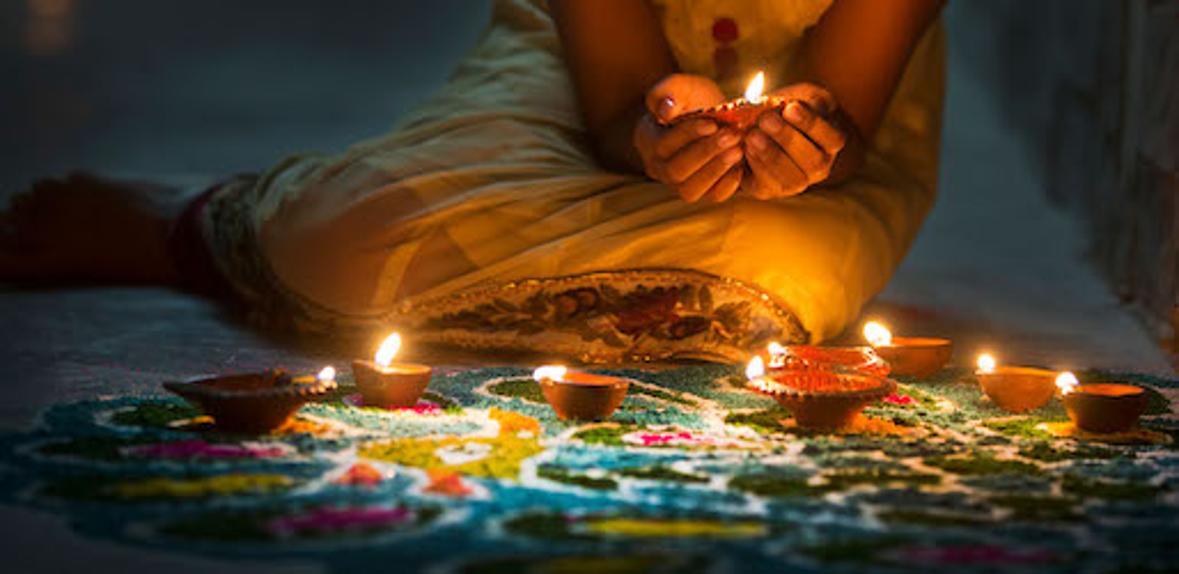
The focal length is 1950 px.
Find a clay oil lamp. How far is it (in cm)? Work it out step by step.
Pixel: (253, 398)
Endpoints: (164, 386), (333, 389)
Apparent size = √((333 − 164)² + (389 − 386)²) = 169 px
Real size ≈ 9.8 cm
Depth = focal length × real size / apparent size = 1950 × 9.8 / 169 = 113.1 cm
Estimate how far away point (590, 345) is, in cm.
144.5
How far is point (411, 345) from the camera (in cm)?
148.2
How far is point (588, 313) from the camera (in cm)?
144.8
